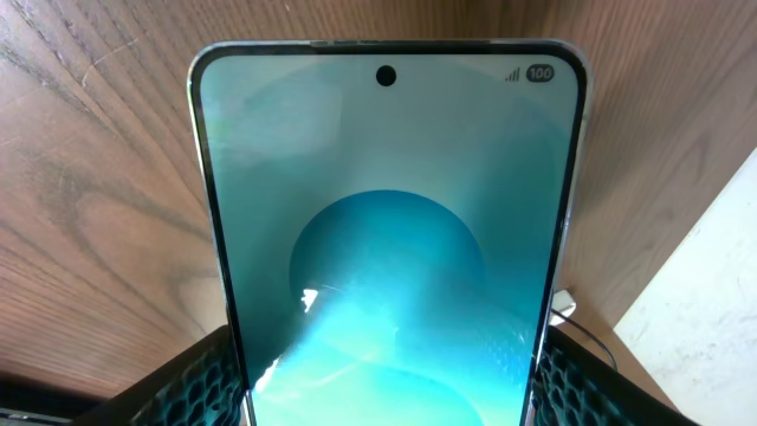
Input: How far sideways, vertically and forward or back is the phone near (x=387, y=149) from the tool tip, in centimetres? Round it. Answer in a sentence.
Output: In gripper coordinates, the offset from the fingertips to the phone is 0 cm to the right, 5 cm up and 0 cm back.
